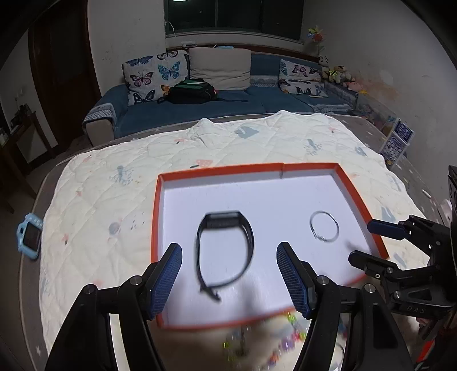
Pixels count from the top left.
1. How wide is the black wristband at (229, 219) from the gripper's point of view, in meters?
0.065 m.
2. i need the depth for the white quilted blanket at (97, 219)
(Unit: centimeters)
21.5 cm.
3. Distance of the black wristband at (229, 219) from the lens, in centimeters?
20.3 cm.
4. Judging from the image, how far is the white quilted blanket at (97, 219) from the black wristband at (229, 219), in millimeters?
204 mm.
